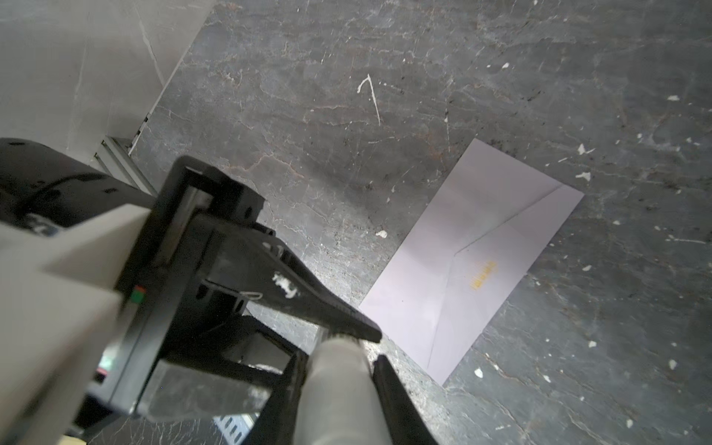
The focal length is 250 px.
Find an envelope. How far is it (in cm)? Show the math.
Position in the image: (493, 217)
Edge pixels: (397, 345), (529, 166)
Span in the image = sqrt((529 - 397)**2 + (345 - 166)**2) = 222 px
Actual span ~ 21.9 cm
Distance = focal length * actual span / span in the image = 250 * 21.9 / 222 = 24.7 cm
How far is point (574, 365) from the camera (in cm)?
22.1
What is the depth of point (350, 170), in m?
0.317
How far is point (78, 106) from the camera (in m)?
0.457
